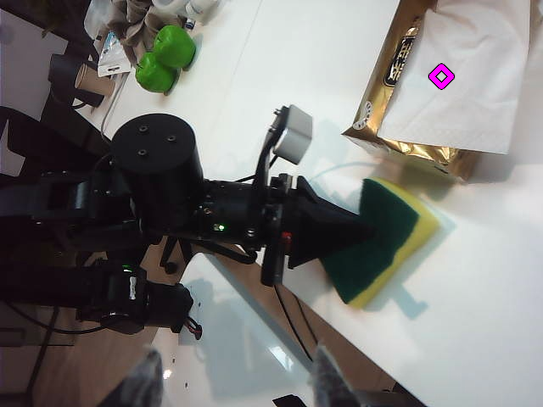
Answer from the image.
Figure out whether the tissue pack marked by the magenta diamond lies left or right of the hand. right
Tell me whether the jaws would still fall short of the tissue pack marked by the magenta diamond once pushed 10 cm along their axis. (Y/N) Y
